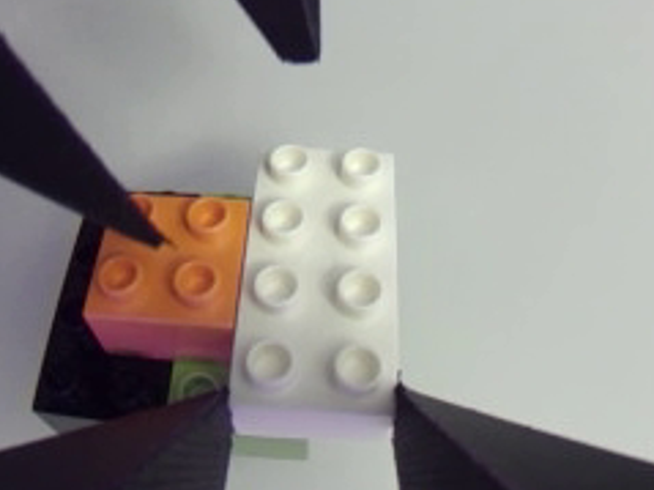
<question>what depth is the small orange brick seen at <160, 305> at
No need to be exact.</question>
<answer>12 cm</answer>
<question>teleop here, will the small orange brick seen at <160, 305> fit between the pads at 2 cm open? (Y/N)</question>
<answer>N</answer>
